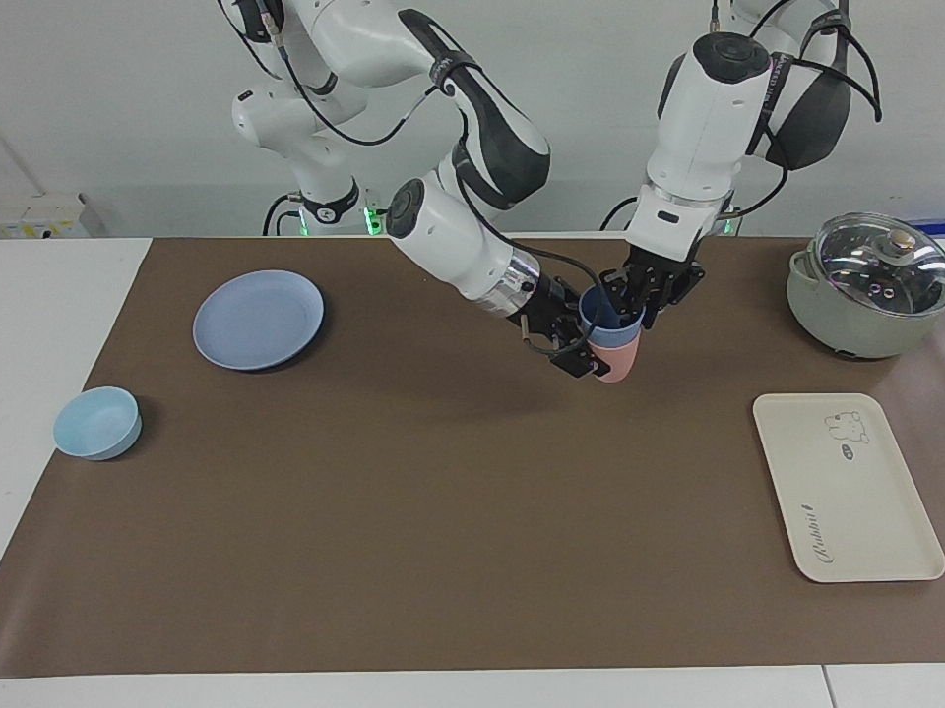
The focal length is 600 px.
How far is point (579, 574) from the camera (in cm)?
85.7
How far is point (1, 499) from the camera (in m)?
0.901
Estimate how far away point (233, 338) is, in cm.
107.3
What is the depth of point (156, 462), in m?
0.942
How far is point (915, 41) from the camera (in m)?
1.597
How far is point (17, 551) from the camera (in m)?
0.857
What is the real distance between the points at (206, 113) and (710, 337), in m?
1.477
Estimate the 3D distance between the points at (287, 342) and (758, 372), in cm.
83.0
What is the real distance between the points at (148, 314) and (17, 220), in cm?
116.9
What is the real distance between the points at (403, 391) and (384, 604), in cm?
34.1
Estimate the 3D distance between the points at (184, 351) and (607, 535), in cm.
78.7
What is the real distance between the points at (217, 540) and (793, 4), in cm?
102.2
